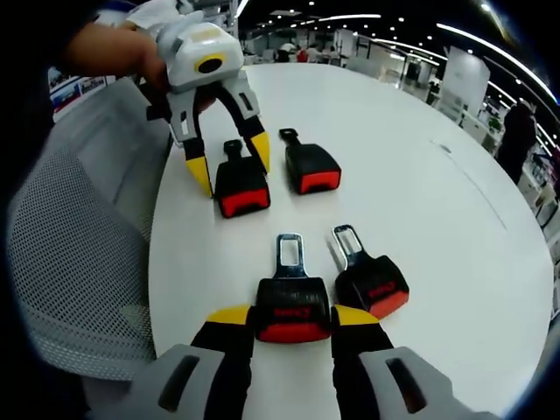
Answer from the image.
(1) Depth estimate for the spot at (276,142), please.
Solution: It's roughly 11.1 in from the lens.
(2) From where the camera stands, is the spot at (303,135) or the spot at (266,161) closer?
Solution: The spot at (266,161) is the nearer one.
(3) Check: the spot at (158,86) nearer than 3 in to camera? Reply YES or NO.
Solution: NO
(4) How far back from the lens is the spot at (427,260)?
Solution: About 6.3 in from the camera.
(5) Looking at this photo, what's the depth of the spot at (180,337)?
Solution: I'd estimate 4.5 in.
